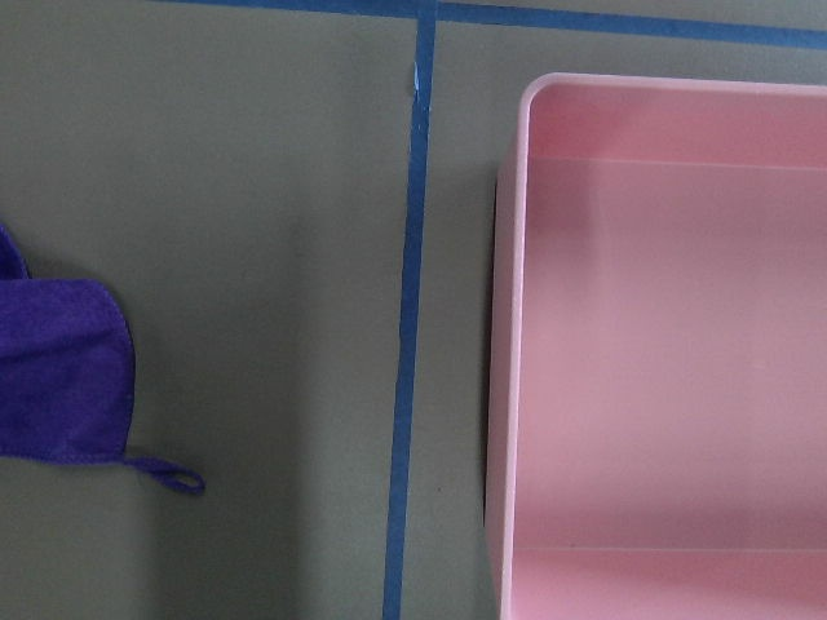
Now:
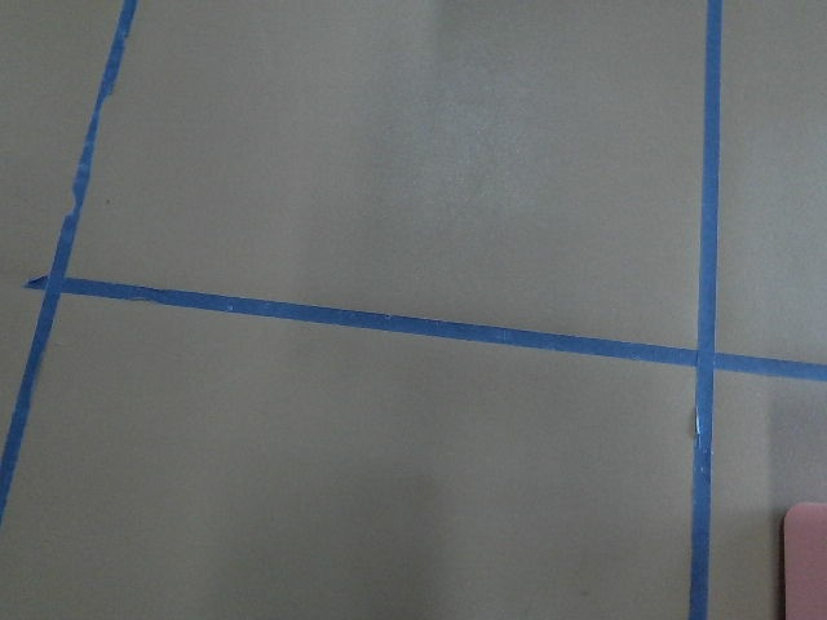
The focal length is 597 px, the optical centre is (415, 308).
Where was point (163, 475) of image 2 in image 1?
out of view
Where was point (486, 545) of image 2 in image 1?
[198, 216]
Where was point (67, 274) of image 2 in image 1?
out of view
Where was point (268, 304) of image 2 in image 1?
out of view
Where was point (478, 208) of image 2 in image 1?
out of view
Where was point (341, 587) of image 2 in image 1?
[51, 265]
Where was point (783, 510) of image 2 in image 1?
[497, 166]
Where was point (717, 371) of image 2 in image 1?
[439, 22]
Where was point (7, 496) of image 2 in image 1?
out of view
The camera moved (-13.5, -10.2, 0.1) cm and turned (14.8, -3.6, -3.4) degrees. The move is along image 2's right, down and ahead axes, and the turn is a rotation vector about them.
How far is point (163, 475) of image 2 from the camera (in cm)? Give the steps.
Same point in image 1: out of view, so can't triangulate
Depth ≈ 34.0 cm
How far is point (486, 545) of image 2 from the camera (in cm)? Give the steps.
Same point in image 1: (198, 216)
Lens distortion: small
Corrected for the turn = (198, 216) rotated by (-14.8, 3.6, 3.4) degrees = (242, 360)
Disparity in x = 242 - 486 = -244 px
Pixels from centre = 242 - 415 = -173 px
Depth = (focal length · move right - pixels from centre · move ahead) / disparity = (597 · (-13.5) - (-173) · 0.1) / (-244) = (-8059.5 - (-17.3)) / (-244) = -8042.2 / (-244) = 33.0 cm
